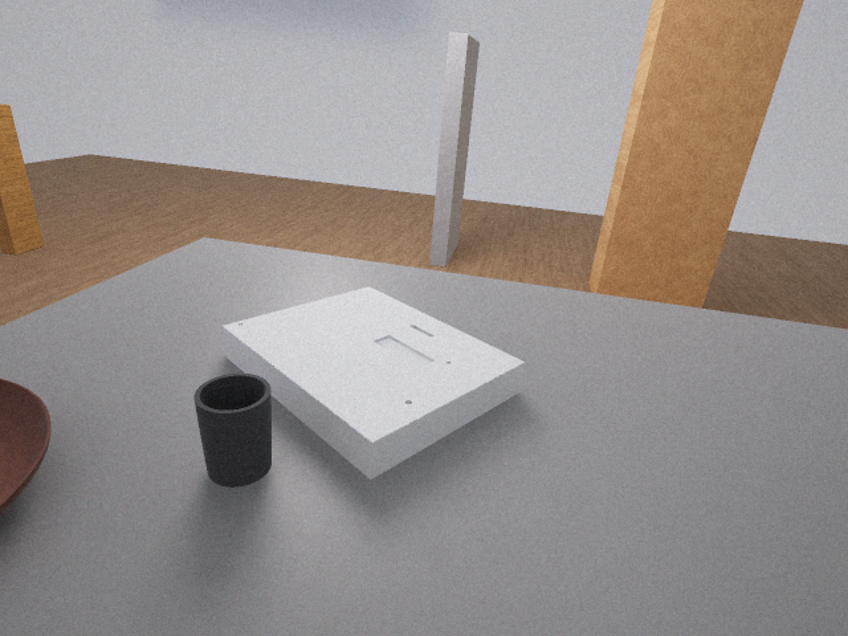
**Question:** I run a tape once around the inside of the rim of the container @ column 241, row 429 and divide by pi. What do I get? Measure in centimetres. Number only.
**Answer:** 3.8

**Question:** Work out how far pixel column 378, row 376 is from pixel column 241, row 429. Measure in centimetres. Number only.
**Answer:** 11.9

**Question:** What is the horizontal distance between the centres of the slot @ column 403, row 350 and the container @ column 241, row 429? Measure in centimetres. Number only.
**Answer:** 15.6

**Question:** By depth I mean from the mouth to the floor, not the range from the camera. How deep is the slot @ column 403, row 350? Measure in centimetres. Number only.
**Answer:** 0.3

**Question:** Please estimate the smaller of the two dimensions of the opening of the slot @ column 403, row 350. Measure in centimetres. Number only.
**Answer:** 1.9

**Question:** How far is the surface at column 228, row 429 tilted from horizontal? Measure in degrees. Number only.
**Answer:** 88

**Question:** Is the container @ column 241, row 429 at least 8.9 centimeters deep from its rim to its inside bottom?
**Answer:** No

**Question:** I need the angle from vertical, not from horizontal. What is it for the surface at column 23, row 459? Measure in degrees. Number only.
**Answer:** 65

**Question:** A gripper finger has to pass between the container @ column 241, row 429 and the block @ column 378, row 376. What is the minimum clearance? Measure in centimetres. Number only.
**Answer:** 3.6

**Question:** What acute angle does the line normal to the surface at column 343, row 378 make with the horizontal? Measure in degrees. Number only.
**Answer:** 90

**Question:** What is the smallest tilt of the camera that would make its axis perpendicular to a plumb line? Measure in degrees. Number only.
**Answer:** 25

